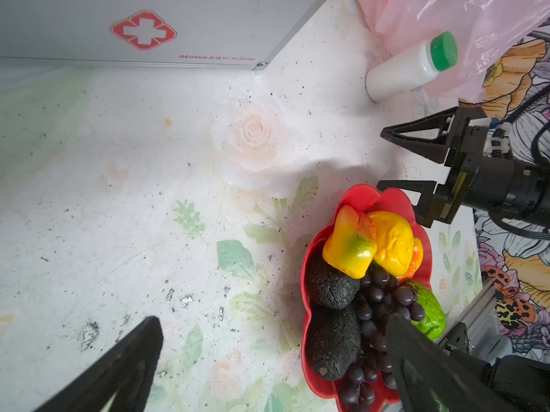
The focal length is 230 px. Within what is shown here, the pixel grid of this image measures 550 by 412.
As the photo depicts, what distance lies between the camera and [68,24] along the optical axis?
0.437 ft

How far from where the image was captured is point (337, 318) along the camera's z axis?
226 millimetres

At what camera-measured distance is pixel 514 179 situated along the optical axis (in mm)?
241

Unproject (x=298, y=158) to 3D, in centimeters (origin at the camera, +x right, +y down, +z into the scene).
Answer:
(2.8, -5.3, 27.5)

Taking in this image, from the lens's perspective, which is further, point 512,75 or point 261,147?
point 512,75

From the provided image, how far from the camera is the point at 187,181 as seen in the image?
20.9 cm

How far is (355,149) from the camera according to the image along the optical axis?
1.084 feet

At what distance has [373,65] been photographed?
360 mm

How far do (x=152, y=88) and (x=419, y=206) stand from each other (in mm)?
355

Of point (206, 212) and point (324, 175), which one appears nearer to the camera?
point (206, 212)

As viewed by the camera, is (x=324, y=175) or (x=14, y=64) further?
(x=324, y=175)

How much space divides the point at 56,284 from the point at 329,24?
0.391 meters

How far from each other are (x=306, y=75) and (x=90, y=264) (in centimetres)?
28.3

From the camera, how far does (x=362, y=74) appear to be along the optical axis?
343 mm

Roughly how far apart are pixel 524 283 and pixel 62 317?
0.866 meters

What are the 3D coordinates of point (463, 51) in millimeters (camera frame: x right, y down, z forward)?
(252, -194, 300)

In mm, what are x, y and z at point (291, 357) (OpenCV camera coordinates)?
(18, 157, 261)

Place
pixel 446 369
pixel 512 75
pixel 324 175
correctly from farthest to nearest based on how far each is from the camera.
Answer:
pixel 512 75
pixel 324 175
pixel 446 369

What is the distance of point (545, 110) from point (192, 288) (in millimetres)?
749

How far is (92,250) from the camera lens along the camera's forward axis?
17.3cm

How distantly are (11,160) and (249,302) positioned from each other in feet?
0.678

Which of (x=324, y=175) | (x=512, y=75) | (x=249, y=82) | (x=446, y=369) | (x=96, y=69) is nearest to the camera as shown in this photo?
(x=446, y=369)

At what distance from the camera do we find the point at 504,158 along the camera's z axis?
25.8 cm
